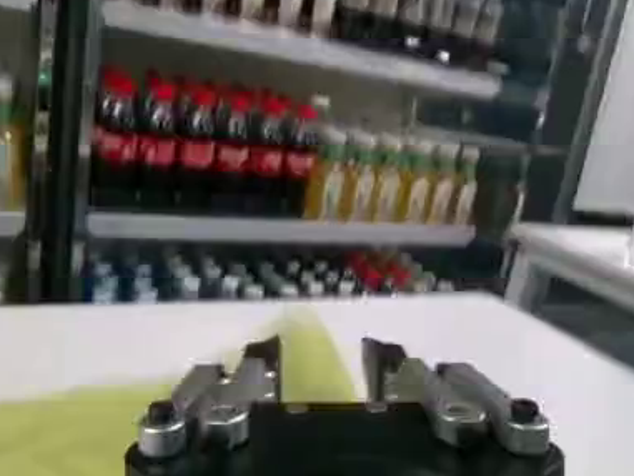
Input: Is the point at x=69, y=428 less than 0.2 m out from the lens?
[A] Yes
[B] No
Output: B
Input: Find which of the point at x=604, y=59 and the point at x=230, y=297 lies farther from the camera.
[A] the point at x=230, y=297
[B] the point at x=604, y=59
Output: B
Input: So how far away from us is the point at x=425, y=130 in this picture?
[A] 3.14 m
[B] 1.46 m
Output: B
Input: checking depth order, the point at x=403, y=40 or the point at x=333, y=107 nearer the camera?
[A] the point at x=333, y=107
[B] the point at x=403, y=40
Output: B
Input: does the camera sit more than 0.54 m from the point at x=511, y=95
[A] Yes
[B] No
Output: A
